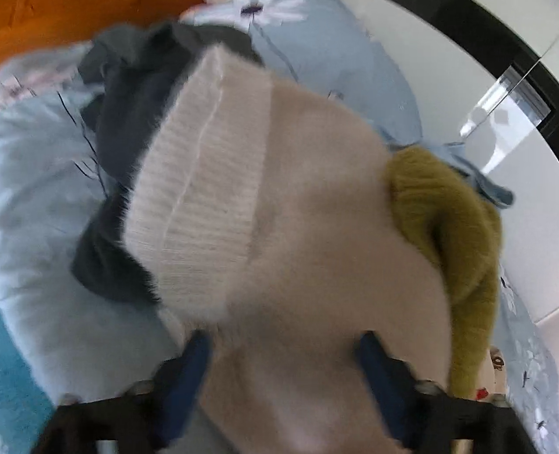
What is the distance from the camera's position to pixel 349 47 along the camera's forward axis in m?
0.497

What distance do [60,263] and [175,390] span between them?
0.157 meters

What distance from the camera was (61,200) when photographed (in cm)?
17.5

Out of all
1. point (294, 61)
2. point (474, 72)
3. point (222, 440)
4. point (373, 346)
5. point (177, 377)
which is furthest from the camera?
point (474, 72)

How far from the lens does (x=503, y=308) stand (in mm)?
477

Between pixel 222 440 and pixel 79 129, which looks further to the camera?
pixel 79 129

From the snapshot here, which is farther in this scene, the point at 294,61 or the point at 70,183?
the point at 294,61

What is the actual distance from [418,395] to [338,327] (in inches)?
2.04

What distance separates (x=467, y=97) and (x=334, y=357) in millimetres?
1175

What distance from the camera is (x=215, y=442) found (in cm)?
12.7

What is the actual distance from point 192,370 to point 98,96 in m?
0.311

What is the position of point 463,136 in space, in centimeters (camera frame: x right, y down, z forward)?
(73.6, -40.0, 87.6)

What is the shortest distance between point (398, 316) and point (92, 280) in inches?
7.20

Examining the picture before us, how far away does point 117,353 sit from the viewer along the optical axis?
138 mm

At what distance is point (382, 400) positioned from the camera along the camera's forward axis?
0.072m

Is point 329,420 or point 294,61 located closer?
point 329,420

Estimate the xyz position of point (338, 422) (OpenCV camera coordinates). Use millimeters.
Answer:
(26, 85, 94)

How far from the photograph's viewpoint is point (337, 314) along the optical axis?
0.372 ft

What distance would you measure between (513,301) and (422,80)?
0.909 m

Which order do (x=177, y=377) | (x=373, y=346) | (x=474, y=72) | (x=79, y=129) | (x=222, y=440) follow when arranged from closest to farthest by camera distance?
(x=177, y=377), (x=373, y=346), (x=222, y=440), (x=79, y=129), (x=474, y=72)

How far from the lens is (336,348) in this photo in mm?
107

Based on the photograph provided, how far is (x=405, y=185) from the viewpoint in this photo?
14.5 cm

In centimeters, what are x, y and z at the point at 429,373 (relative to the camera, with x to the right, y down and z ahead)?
(7.4, 6.8, 10.2)
